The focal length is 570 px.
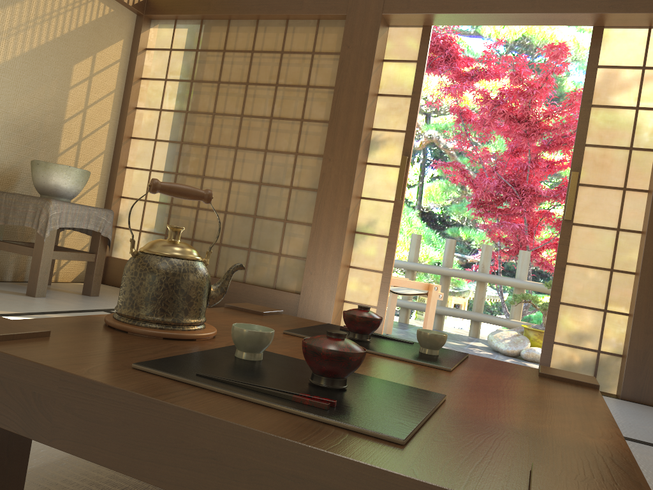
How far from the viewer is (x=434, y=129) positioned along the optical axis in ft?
32.4

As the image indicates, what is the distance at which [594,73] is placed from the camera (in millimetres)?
3541

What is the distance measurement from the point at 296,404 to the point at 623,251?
3.26m

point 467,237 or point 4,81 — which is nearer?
point 4,81

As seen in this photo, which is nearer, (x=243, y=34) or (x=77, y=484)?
(x=77, y=484)

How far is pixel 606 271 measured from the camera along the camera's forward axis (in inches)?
136

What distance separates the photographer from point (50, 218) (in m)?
3.34

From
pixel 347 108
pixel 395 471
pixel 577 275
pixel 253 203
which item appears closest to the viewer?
pixel 395 471

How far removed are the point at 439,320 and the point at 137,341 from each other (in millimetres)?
5621

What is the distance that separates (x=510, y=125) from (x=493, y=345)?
2517 millimetres

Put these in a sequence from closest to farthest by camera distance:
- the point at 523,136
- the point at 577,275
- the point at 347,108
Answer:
the point at 577,275 < the point at 347,108 < the point at 523,136

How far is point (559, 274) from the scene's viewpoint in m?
3.53

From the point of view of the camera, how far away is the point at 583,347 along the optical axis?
3459 mm

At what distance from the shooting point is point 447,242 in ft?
20.9

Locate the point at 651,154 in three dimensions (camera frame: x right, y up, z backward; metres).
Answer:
(1.96, 0.55, -3.41)

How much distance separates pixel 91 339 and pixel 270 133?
3.43 metres

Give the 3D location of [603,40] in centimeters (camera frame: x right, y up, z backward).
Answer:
(174, 128, -355)

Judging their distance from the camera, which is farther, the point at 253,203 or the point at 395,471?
the point at 253,203

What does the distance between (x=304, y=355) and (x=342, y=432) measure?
0.20 meters

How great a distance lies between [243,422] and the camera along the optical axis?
647mm

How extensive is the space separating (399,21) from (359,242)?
5.14 ft

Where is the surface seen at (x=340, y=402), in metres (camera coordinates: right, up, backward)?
(0.02, -0.22, -0.78)

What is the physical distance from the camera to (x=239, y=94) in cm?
435
